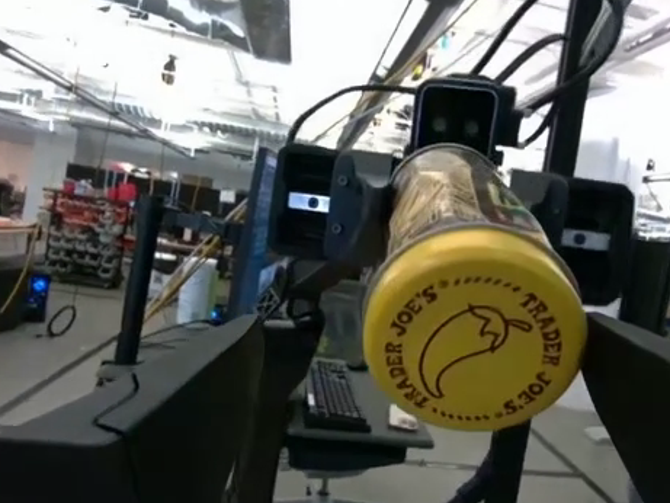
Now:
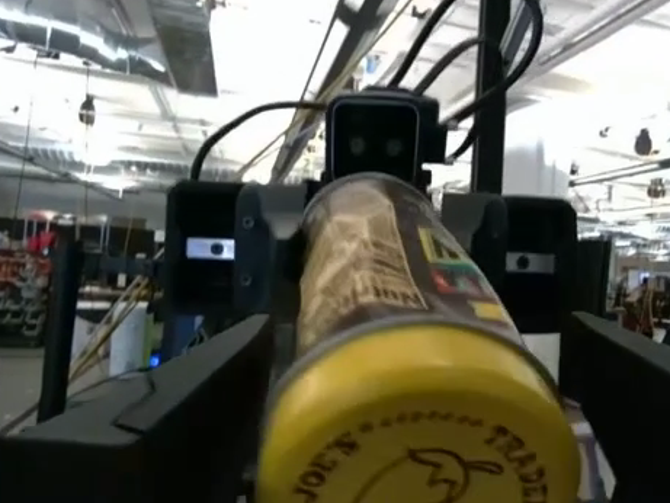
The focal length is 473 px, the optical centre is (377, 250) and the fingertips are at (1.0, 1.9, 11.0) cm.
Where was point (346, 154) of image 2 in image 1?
[429, 131]
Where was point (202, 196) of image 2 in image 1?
[306, 157]
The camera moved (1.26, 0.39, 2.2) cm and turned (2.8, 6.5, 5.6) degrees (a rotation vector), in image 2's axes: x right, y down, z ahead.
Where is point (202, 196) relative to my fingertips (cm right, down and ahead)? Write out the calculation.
Same point in image 1: (306, 157)
Lens distortion: small
Corrected for the turn = (306, 157) rotated by (-2.8, -6.5, -5.6) degrees = (243, 189)
Disparity in x = 243 - 202 = 41 px
Pixels from centre = 243 - 377 = -134 px
Depth = (focal length × move right - pixels from centre × move ahead) / disparity = (473 × 1.26 - (-134) × 2.2) / 41 = (595.98 - (-294.8)) / 41 = 890.78 / 41 = 21.7 cm
Right of the camera = (x - centre x) × depth / focal length = (202 - 377) × 21.7 / 473 = -8.0 cm
Down from the camera = (y - centre y) × depth / focal length = (196 - 250) × 21.7 / 473 = -2.5 cm
Offset = (right, down, depth) - fingertips = (-8.0, -2.5, 21.7) - (1.0, 1.9, 11.0) = (-9.0, -4.4, 10.7) cm
Would closing now pinch that exact spot? no
